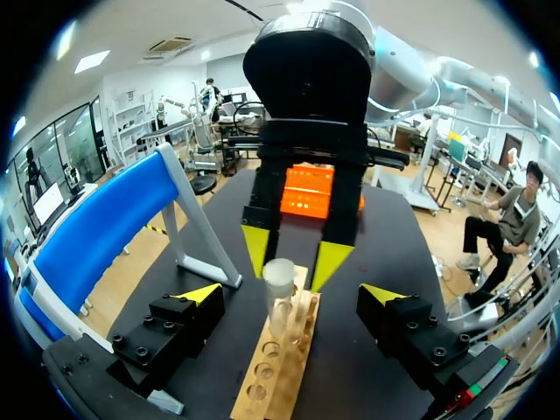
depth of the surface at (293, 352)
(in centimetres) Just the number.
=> 23.0
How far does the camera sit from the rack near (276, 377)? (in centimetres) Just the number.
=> 15.1
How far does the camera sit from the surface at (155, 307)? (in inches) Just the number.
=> 2.3
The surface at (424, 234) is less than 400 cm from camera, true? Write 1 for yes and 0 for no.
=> 1
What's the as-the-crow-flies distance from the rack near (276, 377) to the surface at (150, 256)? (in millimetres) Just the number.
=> 1664
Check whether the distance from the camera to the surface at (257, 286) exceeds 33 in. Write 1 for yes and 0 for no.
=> 0
